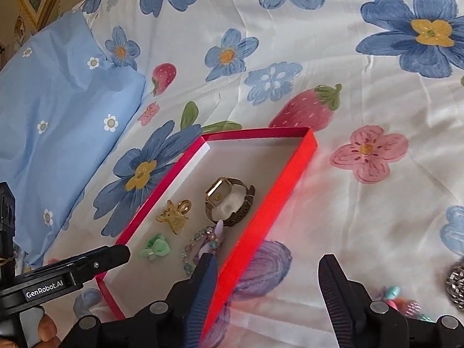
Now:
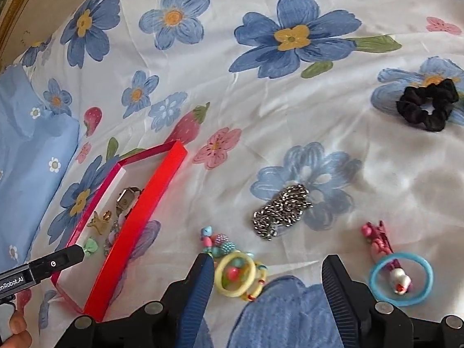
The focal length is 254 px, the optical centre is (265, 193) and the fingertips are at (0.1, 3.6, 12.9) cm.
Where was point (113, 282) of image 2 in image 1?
[208, 324]
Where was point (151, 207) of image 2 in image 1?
[272, 219]
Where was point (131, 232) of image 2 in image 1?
[243, 254]
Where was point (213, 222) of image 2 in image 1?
[390, 273]
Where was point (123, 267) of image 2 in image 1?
[225, 303]
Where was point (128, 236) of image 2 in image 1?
[239, 259]
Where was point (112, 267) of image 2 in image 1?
[212, 301]
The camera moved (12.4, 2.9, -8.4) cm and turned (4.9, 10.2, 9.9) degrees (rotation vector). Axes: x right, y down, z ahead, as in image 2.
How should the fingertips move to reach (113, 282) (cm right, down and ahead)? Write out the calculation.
Match in image 1: (208, 324)
Lens distortion: large, but it mostly cancels out here
Without the rotation = (208, 324) rotated by (-4.9, -10.2, -9.9) degrees = (182, 374)
Disparity in y = 374 − 282 = 92 px
Pixels from centre = 374 − 193 = 181 px
Depth = (focal length × move down − pixels from centre × move ahead) / disparity = (254 × 2.9 − 181 × (-8.4)) / 92 = (736.6 − (-1520.4)) / 92 = 2257 / 92 = 24.5 cm
Right of the camera ≈ -17.7 cm
Down from the camera ≈ 10.4 cm
Offset = (right, down, depth) − fingertips = (-17.7, 10.4, 24.5) − (0.1, 3.6, 12.9) = (-17.8, 6.8, 11.6) cm
Would closing now pinch that exact spot? no
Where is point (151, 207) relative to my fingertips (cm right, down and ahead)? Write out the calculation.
Match in image 1: (272, 219)
Lens distortion: too large to triangulate
Depth by eye ≈ 31.9 cm
Right of the camera ≈ -15.4 cm
Down from the camera ≈ 1.8 cm
Offset = (right, down, depth) − fingertips = (-15.4, 1.8, 31.9) − (0.1, 3.6, 12.9) = (-15.5, -1.8, 19.0) cm
Would closing now pinch that exact spot? no
